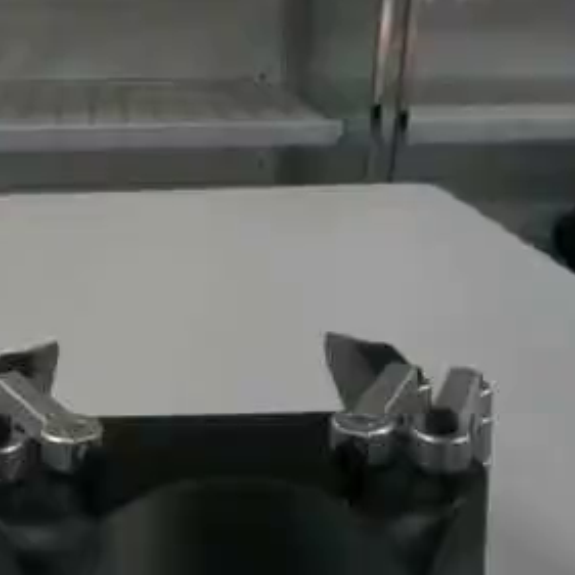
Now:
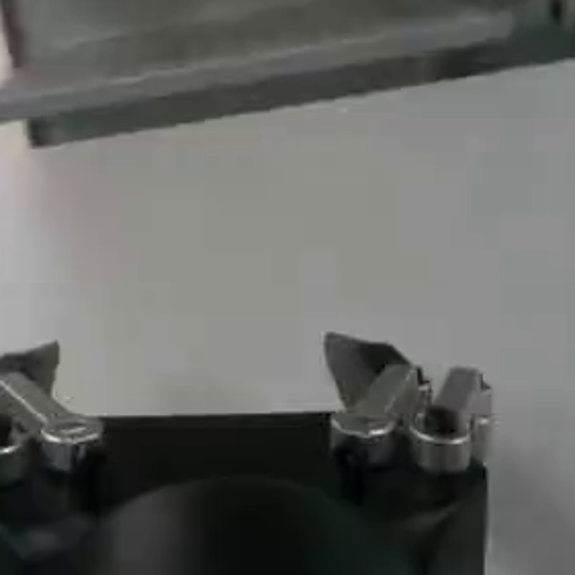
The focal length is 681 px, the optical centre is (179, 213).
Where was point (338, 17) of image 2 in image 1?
[189, 95]
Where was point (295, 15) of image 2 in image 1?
[148, 87]
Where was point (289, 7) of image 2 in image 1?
[143, 78]
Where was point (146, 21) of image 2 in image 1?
out of view
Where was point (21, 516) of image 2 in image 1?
on the gripper
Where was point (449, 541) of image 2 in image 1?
on the gripper
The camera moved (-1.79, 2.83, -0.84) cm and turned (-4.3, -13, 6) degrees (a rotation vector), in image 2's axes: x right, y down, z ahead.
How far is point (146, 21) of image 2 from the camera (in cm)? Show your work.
Same point in image 1: out of view, so can't triangulate
Depth by eye ≈ 144.5 cm
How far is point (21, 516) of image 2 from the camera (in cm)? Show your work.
Same point in image 1: it moves with the camera, so can't triangulate
Depth by eye ≈ 12.5 cm
